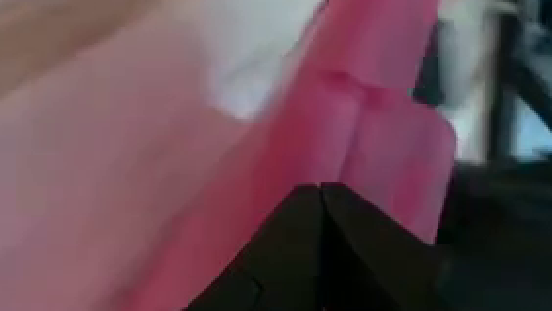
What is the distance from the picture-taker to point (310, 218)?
91 millimetres

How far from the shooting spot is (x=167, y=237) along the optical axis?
0.850 feet

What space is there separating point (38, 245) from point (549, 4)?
0.607m

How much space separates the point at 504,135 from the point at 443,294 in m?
0.738

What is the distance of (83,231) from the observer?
21.7 cm

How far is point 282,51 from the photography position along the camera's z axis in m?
0.299

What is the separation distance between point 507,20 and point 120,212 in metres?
0.554

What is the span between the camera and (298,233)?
8.5 centimetres

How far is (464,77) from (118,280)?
436 mm

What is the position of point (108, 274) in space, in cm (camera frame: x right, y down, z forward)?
(-6.2, 4.3, 23.5)

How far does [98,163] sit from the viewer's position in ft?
0.705

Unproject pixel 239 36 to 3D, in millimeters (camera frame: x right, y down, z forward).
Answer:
(-16, -51, 265)

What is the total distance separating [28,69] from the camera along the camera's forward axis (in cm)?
18.0

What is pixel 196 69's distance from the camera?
246mm

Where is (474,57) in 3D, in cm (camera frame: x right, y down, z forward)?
(18.7, -9.3, 60.0)

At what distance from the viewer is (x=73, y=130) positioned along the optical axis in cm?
20.1
